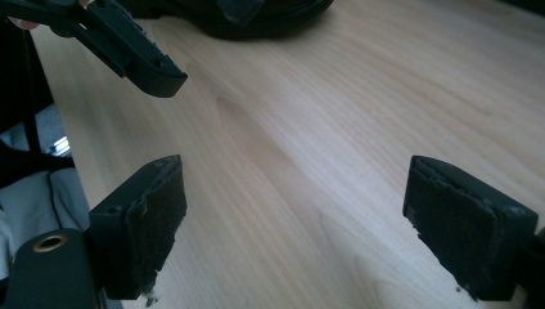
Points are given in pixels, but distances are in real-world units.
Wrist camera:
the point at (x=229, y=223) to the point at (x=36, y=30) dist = 38.5 centimeters.
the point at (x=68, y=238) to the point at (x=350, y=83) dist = 20.1 centimeters.
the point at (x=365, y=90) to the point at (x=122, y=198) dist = 18.7 centimeters.
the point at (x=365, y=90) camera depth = 20.9 centimeters.
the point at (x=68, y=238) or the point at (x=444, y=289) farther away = The point at (x=444, y=289).
